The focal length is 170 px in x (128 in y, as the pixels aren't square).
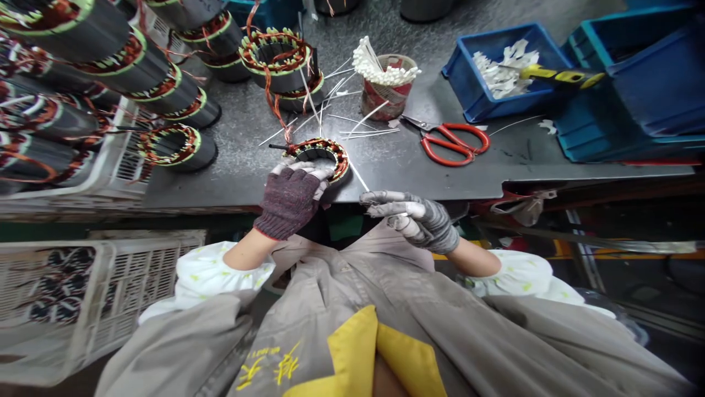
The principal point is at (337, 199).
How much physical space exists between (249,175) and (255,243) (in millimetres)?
192

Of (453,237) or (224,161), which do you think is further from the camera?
(224,161)

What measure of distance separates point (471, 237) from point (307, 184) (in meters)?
1.184

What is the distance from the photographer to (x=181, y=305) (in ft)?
0.681

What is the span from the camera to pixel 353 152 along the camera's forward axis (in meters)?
0.359

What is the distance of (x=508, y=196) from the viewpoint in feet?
1.828

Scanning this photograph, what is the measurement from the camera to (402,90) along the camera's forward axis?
0.290 metres

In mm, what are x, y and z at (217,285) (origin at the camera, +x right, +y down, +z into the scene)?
(-159, 151, 231)

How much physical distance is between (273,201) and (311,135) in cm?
22.8

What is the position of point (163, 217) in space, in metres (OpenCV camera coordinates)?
(-0.981, 0.140, 0.981)

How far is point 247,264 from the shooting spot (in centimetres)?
26.0

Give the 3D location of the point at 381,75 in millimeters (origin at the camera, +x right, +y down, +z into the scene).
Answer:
(63, -231, 248)

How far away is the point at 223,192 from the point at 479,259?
470 mm

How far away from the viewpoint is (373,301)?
22.1cm

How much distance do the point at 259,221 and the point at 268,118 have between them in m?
0.318

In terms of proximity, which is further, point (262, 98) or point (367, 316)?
point (262, 98)

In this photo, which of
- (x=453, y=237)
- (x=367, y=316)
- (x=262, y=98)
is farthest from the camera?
(x=262, y=98)

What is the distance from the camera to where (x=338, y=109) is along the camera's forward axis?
1.254 ft

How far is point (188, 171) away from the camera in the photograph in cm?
37.7

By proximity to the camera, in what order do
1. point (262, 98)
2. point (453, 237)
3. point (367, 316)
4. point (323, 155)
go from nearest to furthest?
point (367, 316), point (453, 237), point (323, 155), point (262, 98)

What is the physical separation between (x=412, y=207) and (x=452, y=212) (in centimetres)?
73.3

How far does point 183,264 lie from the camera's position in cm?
24.4

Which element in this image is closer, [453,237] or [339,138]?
[453,237]
